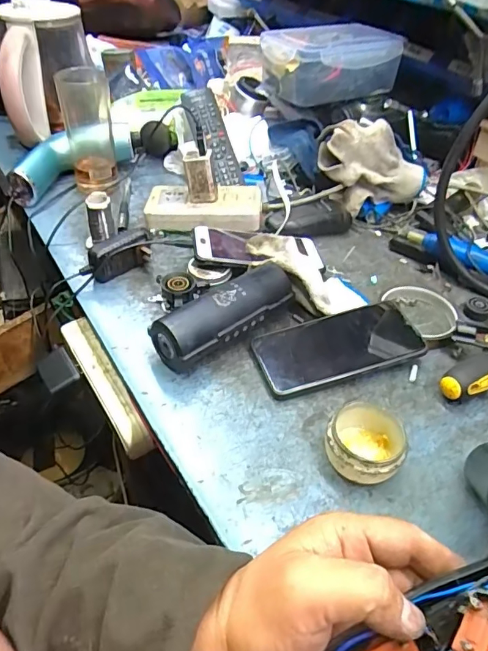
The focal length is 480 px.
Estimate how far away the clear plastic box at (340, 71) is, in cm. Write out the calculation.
Edges: (263, 71), (401, 59)
True size ≈ 21.4 cm
Apparent size = √((401 - 263)² + (71 - 59)²) = 139 px
Distance from the camera = focal length · true size / apparent size = 480 · 21.4 / 139 = 73.9 cm
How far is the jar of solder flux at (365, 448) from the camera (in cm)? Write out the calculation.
Edges: (363, 402), (363, 485)
True size ≈ 6.8 cm
Apparent size = 485 - 402 = 83 px
Distance from the camera = focal length · true size / apparent size = 480 · 6.8 / 83 = 39.3 cm
